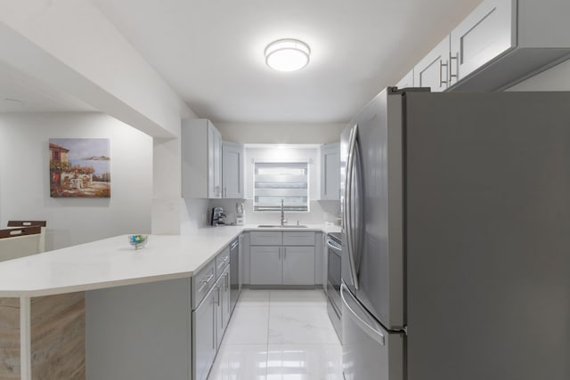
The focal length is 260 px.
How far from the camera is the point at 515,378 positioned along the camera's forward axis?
1079 millimetres

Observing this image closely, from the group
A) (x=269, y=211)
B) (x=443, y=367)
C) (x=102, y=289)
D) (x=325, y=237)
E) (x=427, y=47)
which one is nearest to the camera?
(x=443, y=367)

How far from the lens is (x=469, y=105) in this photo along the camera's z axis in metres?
1.10

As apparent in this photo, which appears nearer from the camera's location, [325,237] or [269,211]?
[325,237]

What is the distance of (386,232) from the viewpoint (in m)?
1.13

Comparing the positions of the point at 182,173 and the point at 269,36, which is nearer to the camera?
the point at 269,36

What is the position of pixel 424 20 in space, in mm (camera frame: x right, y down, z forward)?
(879, -1068, 1642)

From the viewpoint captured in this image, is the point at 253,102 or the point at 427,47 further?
the point at 253,102

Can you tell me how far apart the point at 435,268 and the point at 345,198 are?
64 cm

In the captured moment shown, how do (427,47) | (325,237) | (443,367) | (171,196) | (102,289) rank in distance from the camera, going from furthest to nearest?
(325,237) → (171,196) → (427,47) → (102,289) → (443,367)

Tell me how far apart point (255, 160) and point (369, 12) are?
3098 mm

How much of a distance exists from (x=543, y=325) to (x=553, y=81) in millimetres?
1184

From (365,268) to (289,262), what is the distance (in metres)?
2.56

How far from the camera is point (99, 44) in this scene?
1.54m

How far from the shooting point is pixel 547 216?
3.57ft

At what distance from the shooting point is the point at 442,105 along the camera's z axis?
1112mm

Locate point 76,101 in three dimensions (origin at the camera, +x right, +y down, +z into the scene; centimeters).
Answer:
(-253, -107, 315)

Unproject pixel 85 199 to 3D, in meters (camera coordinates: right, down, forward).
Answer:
(-2.66, 0.13, 3.46)

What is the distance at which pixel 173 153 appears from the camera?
2.95m

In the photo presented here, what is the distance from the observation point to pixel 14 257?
2.83 metres

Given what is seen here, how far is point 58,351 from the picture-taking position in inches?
53.0

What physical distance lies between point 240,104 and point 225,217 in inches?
74.7

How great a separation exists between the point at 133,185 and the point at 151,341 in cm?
251
